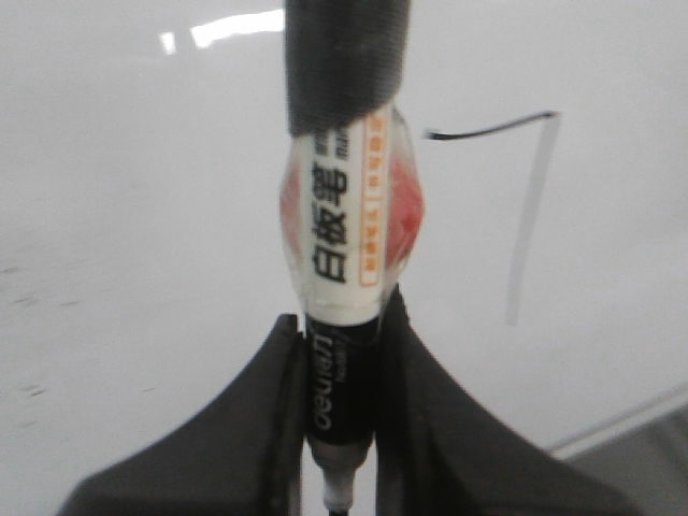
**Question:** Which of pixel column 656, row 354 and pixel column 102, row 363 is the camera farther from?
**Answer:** Pixel column 656, row 354.

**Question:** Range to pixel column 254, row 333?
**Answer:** 30.8 centimeters.

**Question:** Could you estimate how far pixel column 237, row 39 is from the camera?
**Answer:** 26.5 centimeters.

